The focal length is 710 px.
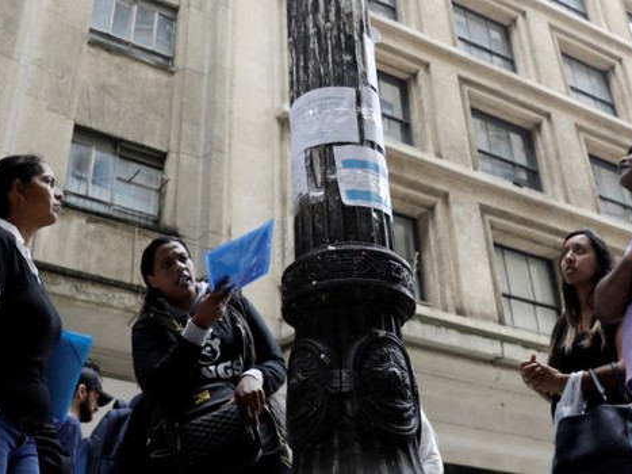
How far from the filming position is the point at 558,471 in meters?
2.97

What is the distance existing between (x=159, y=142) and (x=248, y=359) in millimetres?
7050

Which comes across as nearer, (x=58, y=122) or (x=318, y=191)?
(x=318, y=191)

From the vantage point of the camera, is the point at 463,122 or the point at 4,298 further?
the point at 463,122

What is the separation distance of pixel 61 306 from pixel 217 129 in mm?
3497

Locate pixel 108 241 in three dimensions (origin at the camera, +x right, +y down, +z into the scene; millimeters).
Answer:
(-2478, 57, 8610)

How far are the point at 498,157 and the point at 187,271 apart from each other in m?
10.7

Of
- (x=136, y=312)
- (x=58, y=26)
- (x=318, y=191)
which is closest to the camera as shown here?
(x=318, y=191)

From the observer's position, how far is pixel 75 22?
1013cm

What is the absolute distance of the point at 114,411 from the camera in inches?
159

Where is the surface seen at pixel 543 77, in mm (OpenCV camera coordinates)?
(4775, -3342, 14667)

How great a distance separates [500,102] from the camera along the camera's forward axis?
13667mm

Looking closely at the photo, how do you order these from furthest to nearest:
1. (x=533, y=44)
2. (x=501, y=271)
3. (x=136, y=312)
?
(x=533, y=44), (x=501, y=271), (x=136, y=312)

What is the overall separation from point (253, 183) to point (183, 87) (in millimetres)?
1890

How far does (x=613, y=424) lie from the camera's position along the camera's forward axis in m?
2.89

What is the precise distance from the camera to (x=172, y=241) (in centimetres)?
360

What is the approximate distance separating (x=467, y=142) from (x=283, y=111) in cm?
375

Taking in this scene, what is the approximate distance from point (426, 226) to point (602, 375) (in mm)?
8473

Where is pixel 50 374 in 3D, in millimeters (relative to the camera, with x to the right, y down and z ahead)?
(-1071, 556, 2917)

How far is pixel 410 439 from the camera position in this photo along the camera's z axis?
2.12 meters

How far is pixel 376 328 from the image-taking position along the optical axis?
2.26 meters

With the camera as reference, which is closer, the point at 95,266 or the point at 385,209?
the point at 385,209

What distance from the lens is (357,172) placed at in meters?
2.60
